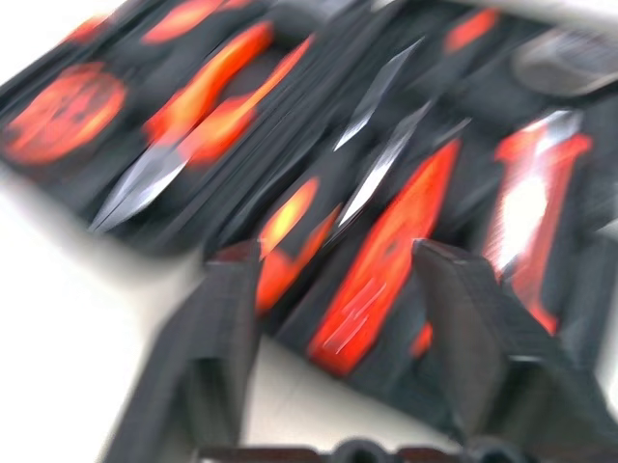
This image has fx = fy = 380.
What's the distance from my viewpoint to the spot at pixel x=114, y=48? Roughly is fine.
212 millimeters

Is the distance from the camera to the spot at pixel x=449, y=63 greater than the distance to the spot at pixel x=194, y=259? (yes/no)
yes

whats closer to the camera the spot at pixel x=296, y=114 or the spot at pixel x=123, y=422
the spot at pixel x=123, y=422

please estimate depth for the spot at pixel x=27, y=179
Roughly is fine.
168 millimeters

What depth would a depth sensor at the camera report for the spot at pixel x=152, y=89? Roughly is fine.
197 millimeters

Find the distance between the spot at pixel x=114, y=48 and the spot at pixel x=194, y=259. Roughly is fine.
140 millimeters

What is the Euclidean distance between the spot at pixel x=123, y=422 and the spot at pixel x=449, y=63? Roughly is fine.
222 millimeters

